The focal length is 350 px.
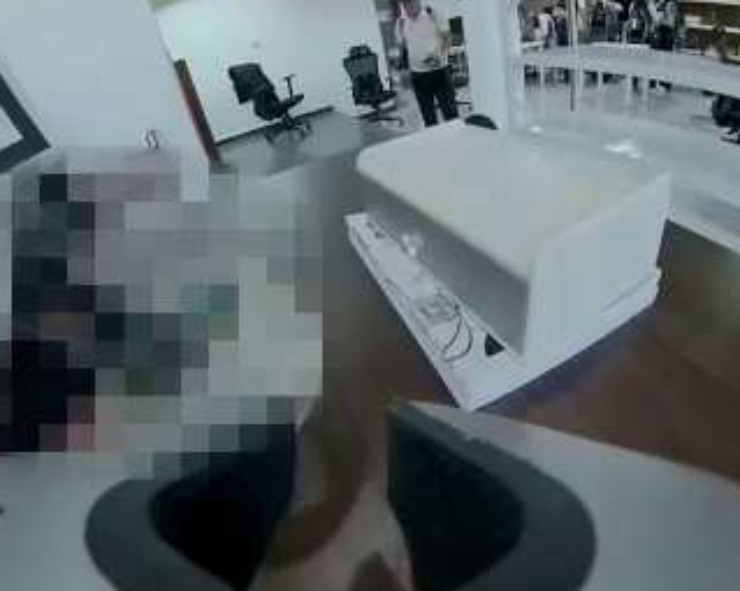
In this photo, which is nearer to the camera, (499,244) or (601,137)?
(499,244)

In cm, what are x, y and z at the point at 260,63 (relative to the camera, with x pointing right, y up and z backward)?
(-143.4, 305.9, -386.1)

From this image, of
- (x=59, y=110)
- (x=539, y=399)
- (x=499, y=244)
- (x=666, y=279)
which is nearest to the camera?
(x=499, y=244)

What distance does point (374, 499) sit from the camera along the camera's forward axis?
0.648 feet

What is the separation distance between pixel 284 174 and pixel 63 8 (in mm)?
2301

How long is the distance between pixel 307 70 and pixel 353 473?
16.769 ft

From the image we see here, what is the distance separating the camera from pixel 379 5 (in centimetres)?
401.0

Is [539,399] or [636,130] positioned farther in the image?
[636,130]

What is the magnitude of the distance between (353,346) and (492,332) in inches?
4.53

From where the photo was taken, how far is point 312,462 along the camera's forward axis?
220mm

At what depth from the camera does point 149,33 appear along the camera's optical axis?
63.50 inches

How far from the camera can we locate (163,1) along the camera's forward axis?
9.588ft

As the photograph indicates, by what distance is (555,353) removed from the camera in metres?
0.225

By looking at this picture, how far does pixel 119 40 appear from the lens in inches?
60.13

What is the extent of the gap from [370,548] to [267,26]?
5156 mm

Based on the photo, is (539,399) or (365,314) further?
(365,314)

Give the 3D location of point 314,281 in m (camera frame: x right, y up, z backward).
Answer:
(-0.058, 0.014, -0.365)

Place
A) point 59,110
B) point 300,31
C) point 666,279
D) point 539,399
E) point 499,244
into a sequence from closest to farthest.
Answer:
point 499,244 < point 539,399 < point 666,279 < point 59,110 < point 300,31

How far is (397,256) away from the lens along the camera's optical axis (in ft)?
1.079

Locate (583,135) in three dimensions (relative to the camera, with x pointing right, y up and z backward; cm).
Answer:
(122.2, 85.3, -168.5)

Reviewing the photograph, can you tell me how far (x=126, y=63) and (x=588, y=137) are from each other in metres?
2.874

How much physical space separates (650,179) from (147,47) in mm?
2663

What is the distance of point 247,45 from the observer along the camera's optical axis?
3656 millimetres
